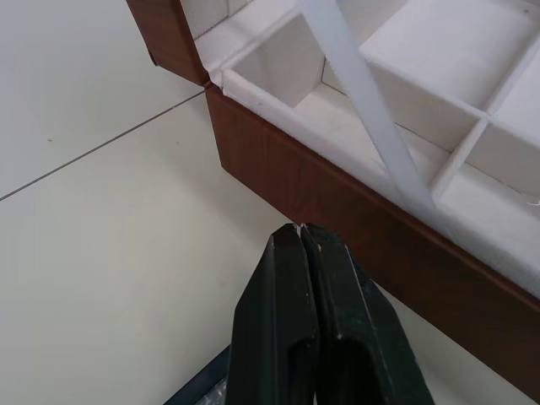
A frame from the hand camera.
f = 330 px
1. distance camera the spot at (237, 160)
154 millimetres
2. Depth order question: does the spot at (261, 45) come after the spot at (376, 176) going away from the camera?
Yes
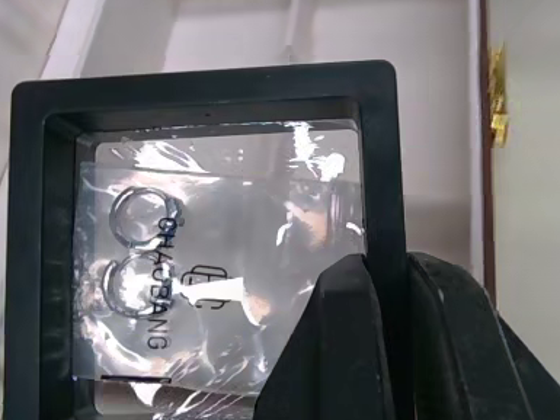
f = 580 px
3. distance camera the spot at (243, 311)
109 millimetres
4. Depth order question: does the spot at (381, 186) come after the spot at (21, 44) going away from the camera?
No
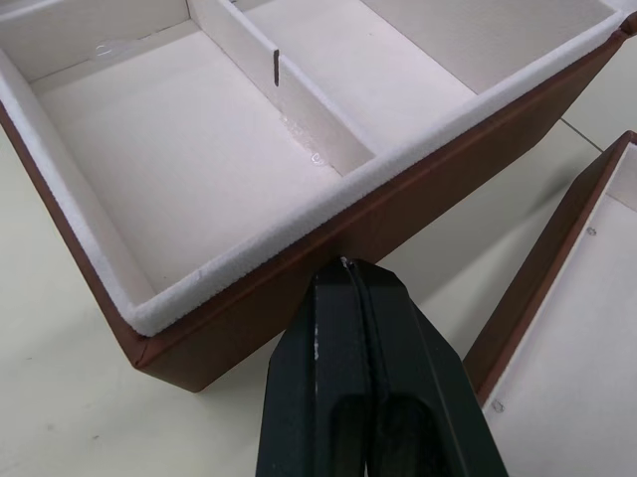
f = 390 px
5. distance camera the spot at (490, 261)
144 millimetres
6. Depth order question: does the spot at (258, 109) come after the spot at (580, 38) going away from the camera?
Yes
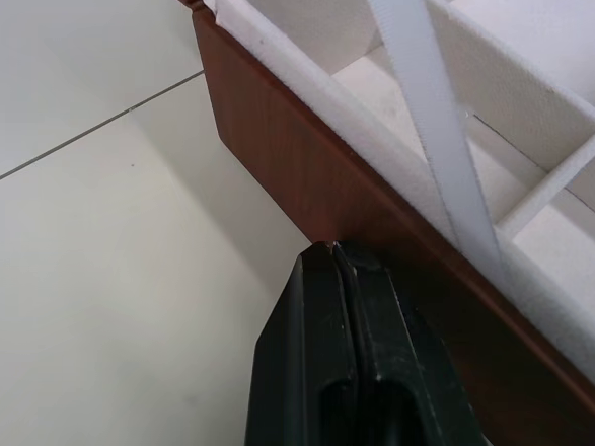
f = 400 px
7. distance camera the spot at (238, 6)
87 millimetres
8. Depth order question: does the spot at (333, 202) come after the spot at (562, 253) going away from the camera?
No
